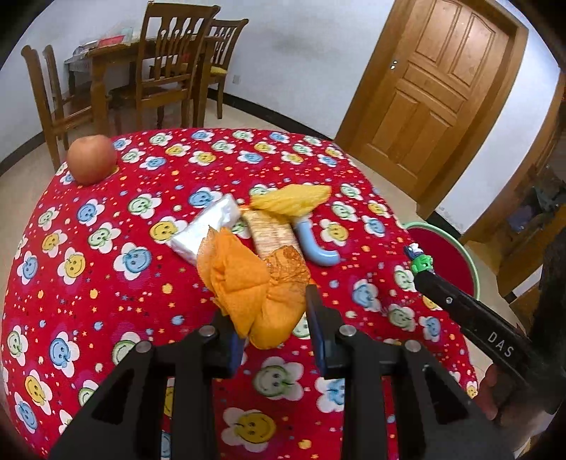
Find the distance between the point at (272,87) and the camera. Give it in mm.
Looks like 1580 mm.
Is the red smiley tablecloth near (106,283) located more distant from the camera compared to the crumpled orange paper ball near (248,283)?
Yes.
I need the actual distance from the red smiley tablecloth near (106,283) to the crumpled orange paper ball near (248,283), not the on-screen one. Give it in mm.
roughly 147 mm
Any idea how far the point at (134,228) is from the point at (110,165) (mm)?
It's about 123 mm.
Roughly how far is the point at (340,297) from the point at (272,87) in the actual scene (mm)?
The distance is about 1924 mm.
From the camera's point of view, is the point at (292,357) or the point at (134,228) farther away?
The farther one is the point at (134,228).
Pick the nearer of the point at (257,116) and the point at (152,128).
Closer: the point at (152,128)
